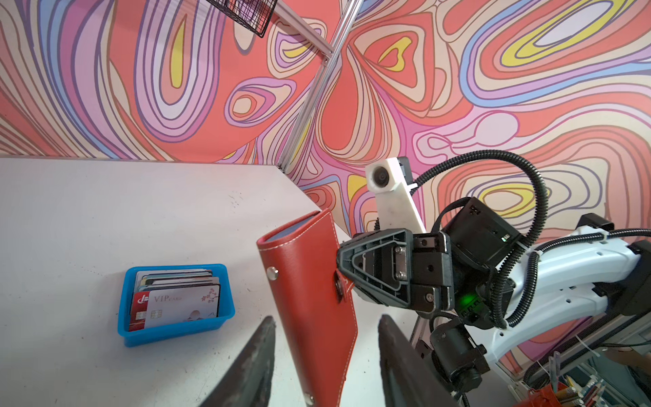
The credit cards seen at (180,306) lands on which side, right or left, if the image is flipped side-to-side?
right

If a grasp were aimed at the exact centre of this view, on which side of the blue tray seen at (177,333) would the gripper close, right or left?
right

